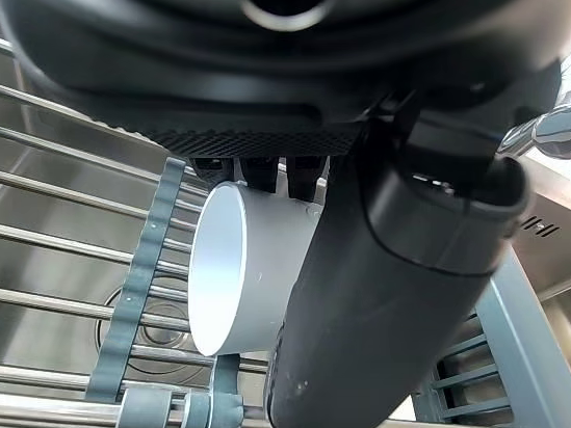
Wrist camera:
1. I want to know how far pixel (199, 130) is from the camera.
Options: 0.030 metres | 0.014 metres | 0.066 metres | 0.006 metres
0.066 metres
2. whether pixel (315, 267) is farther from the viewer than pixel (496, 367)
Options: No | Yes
No
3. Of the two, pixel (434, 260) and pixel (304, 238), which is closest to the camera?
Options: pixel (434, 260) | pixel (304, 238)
pixel (434, 260)
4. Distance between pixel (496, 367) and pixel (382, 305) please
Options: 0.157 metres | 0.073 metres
0.157 metres
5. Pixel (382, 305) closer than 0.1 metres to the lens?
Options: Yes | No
Yes
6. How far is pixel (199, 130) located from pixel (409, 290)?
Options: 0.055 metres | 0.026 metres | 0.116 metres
0.055 metres
